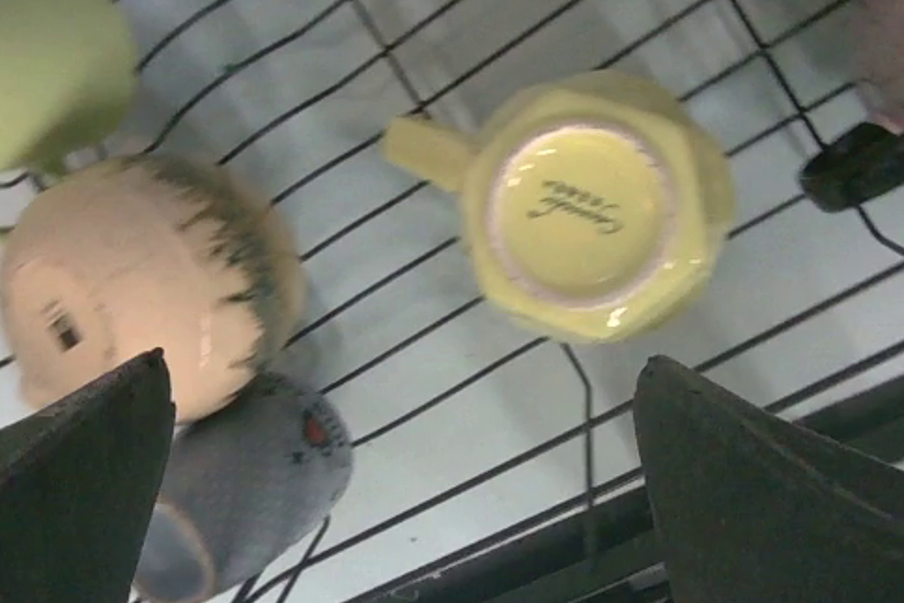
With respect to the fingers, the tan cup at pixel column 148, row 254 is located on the left.
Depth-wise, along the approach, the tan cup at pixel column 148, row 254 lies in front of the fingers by 8.8 cm.
